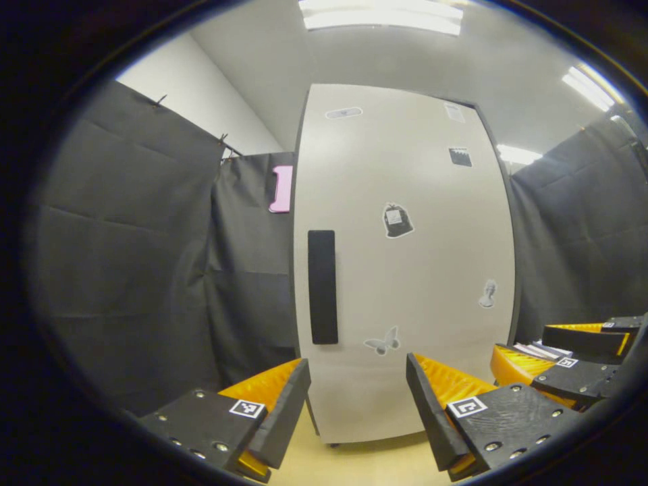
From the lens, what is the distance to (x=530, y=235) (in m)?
0.79

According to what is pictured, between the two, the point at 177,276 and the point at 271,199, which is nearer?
the point at 177,276

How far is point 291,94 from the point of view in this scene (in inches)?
77.02

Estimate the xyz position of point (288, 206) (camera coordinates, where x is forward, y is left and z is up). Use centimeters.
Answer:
(111.4, 18.9, 21.9)

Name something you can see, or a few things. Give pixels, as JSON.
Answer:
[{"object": "cabinet door", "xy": [402, 263]}, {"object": "black handle", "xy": [322, 287]}]

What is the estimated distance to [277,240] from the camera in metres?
1.04

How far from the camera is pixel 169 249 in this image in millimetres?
782

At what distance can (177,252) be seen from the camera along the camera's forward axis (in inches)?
32.30

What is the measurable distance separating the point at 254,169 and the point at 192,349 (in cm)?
115.1

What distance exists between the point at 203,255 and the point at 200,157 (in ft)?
2.06

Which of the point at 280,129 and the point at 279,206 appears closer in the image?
the point at 279,206

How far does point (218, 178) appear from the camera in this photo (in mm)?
1132

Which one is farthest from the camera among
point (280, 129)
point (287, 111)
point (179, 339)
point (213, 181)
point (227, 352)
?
point (280, 129)

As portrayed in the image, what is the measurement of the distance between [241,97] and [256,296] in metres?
2.53

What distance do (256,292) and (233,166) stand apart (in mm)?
880

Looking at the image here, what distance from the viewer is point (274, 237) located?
1.05m

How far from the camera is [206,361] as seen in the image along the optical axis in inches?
31.05

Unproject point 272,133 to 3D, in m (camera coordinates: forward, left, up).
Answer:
(2.772, 0.816, 1.831)
